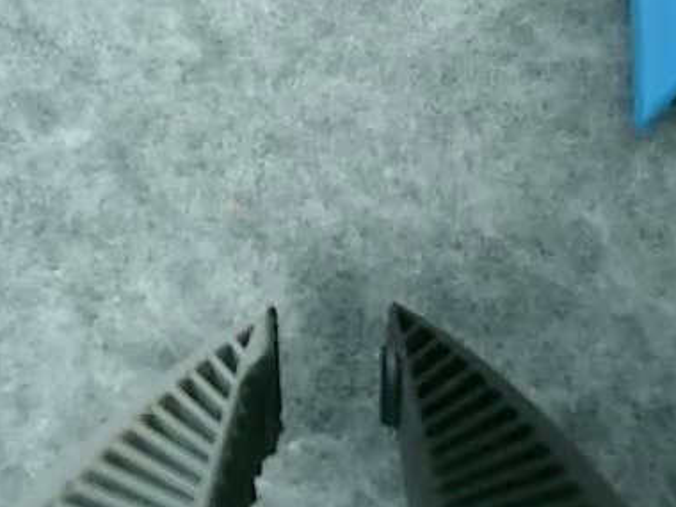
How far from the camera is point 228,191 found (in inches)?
6.32

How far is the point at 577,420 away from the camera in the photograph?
145mm

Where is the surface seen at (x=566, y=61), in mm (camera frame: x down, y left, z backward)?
(-38, -45, -158)

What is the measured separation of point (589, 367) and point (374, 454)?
43 millimetres

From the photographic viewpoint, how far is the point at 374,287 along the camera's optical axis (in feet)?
0.503

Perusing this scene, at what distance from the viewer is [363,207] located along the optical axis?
0.157 m

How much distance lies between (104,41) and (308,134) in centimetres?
4.8

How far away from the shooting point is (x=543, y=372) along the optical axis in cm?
14.7

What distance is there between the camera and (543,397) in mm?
147

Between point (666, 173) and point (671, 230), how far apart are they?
0.44 inches

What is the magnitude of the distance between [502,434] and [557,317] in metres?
0.052

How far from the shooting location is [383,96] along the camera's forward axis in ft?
0.527

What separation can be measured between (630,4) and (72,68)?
0.113 meters

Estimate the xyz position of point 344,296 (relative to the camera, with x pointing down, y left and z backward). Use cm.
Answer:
(0.8, -0.1, -15.4)

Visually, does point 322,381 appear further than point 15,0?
No

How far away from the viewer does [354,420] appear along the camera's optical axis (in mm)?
149

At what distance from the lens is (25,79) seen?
0.169 meters

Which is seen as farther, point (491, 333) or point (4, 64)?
point (4, 64)

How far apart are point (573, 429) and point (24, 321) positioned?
10.7 cm

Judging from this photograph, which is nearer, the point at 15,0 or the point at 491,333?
the point at 491,333

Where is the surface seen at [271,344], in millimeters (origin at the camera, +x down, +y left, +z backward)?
(14, 10, -125)
